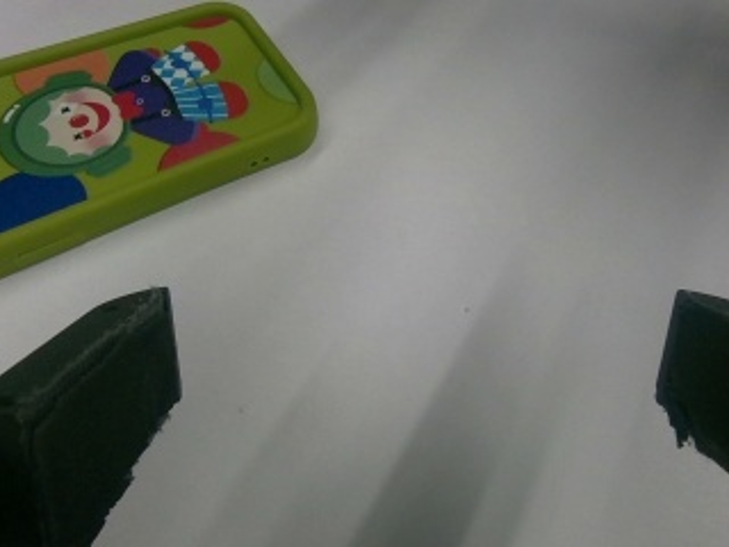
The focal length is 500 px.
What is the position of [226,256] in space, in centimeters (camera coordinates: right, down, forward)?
(-4.3, -0.5, 15.6)

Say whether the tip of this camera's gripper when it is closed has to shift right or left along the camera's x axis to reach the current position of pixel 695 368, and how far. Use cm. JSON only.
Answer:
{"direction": "right", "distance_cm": 3.9}

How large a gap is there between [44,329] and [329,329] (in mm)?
80

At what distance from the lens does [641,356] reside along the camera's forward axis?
0.154 meters

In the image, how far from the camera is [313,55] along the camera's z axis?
0.670ft

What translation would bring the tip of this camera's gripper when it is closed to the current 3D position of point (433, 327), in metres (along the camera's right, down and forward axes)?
(0.010, 0.009, 0.039)

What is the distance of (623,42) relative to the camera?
0.230 metres

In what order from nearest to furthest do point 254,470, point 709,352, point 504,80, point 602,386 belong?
point 709,352 < point 254,470 < point 602,386 < point 504,80

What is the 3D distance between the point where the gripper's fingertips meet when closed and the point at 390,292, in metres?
0.043

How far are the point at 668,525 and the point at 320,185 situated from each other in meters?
0.145

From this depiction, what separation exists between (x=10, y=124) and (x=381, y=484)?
6.29 inches

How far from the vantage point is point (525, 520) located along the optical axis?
0.129 metres

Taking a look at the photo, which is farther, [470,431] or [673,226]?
[673,226]

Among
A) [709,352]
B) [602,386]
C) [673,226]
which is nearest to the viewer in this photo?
[709,352]

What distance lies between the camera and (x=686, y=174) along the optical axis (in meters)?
0.194

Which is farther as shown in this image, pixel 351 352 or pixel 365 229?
pixel 365 229

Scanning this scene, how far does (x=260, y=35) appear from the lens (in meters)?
0.189

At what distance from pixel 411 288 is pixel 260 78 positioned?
0.309 feet

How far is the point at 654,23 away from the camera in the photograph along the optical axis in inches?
9.43

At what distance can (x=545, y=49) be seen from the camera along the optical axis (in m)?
0.222

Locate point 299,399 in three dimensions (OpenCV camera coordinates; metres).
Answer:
(-0.018, 0.035, 0.138)

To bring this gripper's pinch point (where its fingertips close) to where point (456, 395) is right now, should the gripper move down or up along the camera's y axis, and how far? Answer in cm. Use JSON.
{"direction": "down", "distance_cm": 2.8}

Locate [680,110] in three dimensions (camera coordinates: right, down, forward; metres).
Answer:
(0.137, -0.071, 0.211)

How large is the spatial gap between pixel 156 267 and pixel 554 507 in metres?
0.133

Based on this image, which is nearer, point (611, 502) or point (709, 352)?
point (709, 352)

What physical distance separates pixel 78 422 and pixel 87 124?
131 mm

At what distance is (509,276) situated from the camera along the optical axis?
16.3 cm
